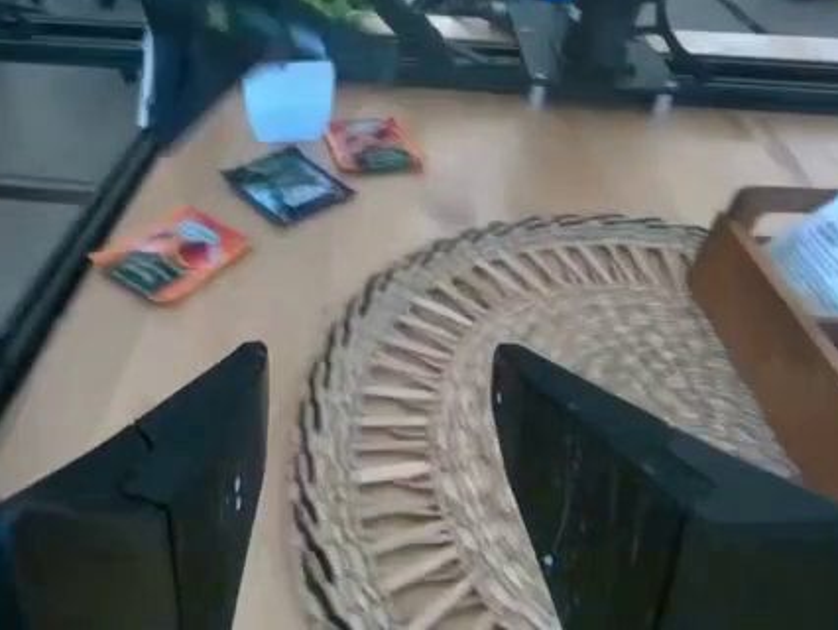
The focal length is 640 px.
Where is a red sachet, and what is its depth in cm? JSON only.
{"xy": [372, 146], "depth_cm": 47.6}
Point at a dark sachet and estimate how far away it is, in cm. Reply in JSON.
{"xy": [284, 186], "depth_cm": 43.2}
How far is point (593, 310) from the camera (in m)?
0.35
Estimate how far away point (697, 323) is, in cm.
34.7
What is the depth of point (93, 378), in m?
0.31
